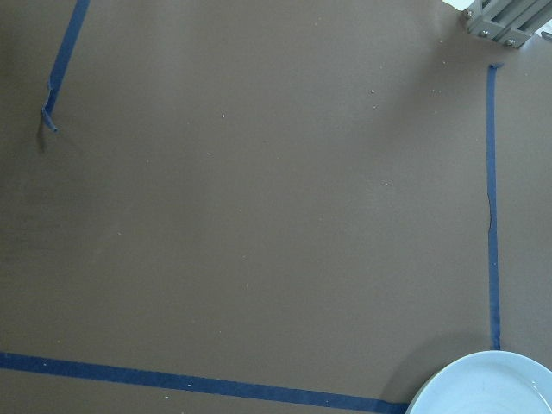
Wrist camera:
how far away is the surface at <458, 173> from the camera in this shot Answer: The surface at <458, 173> sits about 38.2 centimetres away.
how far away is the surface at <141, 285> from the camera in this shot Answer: The surface at <141, 285> sits about 29.3 centimetres away.
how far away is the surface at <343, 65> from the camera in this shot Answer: The surface at <343, 65> sits about 38.3 centimetres away.
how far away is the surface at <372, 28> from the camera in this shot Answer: The surface at <372, 28> sits about 40.3 centimetres away.
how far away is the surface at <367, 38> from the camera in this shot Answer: The surface at <367, 38> sits about 39.9 centimetres away.
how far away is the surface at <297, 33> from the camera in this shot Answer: The surface at <297, 33> sits about 38.1 centimetres away.
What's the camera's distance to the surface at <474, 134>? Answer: The camera is 39.8 centimetres from the surface at <474, 134>.
